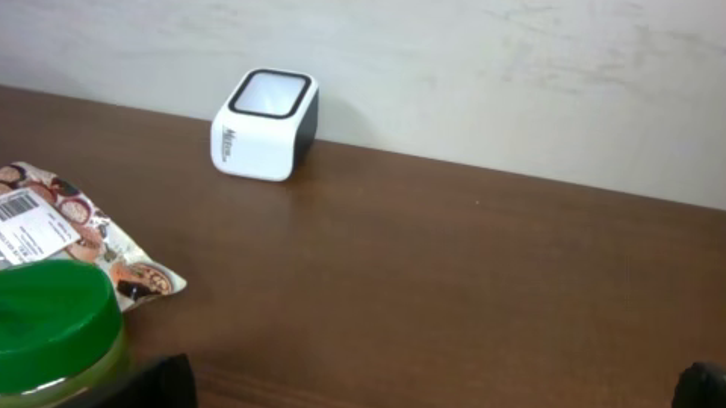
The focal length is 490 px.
**Question:** Is the white barcode label at column 23, row 224 still farther away than 14 centimetres along the line the tool tip is pointing?
1. No
2. Yes
**Answer:** 2. Yes

**Question:** Does reaching the white barcode label at column 23, row 224 mean moving the hand left or right?
1. left
2. right
**Answer:** 1. left

**Question:** Along the approach axis only, how far from the fingertips to the ribbed green lid?
1. 10.4 centimetres
2. 20.7 centimetres
**Answer:** 1. 10.4 centimetres

**Question:** How should I move, left or right, to get my gripper in line with the ribbed green lid?
1. right
2. left
**Answer:** 2. left

